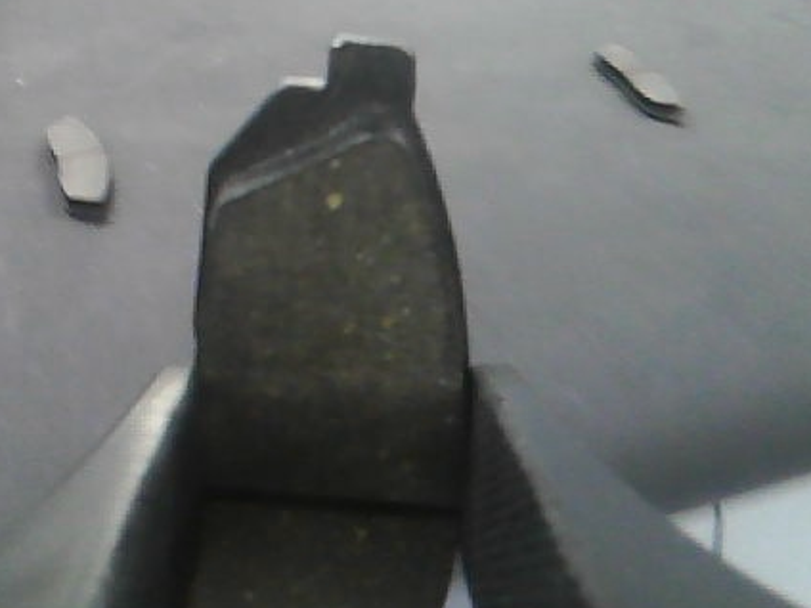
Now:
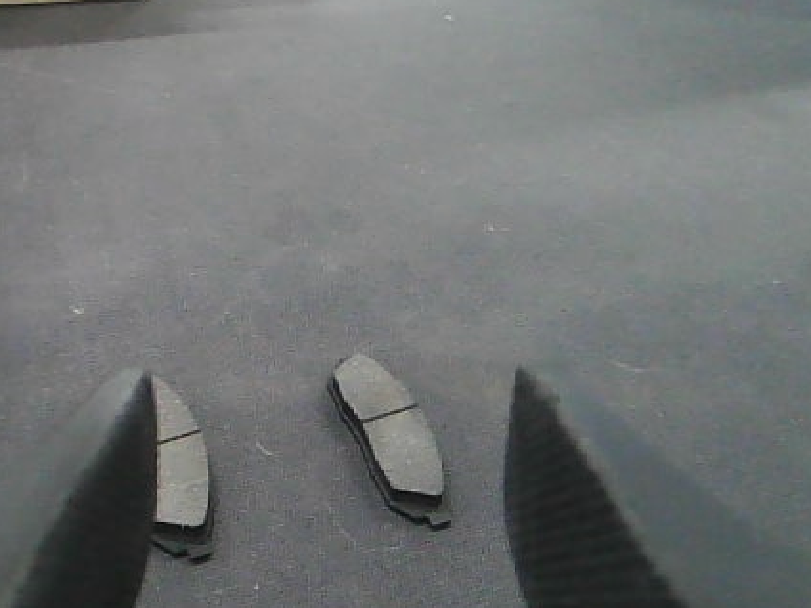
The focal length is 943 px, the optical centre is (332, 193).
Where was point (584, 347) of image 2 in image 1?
hidden
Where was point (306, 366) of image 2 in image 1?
[189, 119]
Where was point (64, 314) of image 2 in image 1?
[9, 83]
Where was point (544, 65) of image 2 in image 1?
out of view
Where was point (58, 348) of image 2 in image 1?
[5, 104]
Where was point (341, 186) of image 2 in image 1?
[236, 6]
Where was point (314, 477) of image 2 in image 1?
[184, 181]
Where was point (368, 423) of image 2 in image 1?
hidden
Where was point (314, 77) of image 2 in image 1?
out of view
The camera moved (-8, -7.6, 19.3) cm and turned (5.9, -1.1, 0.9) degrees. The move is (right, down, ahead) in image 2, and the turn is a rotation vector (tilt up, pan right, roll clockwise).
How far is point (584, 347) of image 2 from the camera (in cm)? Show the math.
Match in image 1: hidden, so can't triangulate
Depth: about 53.5 cm
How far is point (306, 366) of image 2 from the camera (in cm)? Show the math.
Match in image 1: (189, 119)
Lens distortion: small
Without the rotation = (189, 119) rotated by (-5.9, 1.1, -0.9) degrees = (207, 218)
Disparity in y = 218 - 366 = -148 px
Pixels from centre = 218 - 193 = 25 px
Depth = (focal length * move down - pixels from centre * move ahead) / disparity = (943 * (-7.6) - 25 * 19.3) / (-148) = (-7166.8 - 482.5) / (-148) = -7649.3 / (-148) = 51.7 cm
